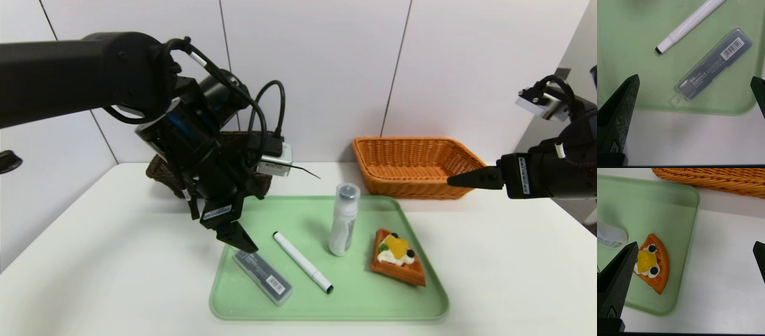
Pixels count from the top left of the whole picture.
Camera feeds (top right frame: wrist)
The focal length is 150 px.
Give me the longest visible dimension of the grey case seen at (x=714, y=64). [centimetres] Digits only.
12.7
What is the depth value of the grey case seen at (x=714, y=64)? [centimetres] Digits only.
21.8
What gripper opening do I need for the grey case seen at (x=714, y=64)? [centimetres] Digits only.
3.3
